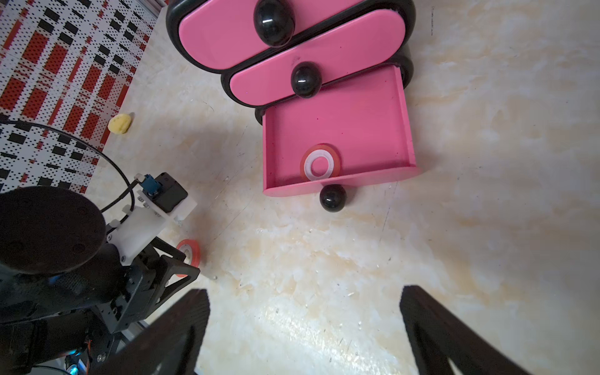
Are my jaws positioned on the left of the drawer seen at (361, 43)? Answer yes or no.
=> yes
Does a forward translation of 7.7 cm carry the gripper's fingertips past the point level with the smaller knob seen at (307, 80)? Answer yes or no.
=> no
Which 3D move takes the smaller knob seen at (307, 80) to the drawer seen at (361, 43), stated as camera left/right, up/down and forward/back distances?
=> right 5 cm, up 2 cm and back 1 cm
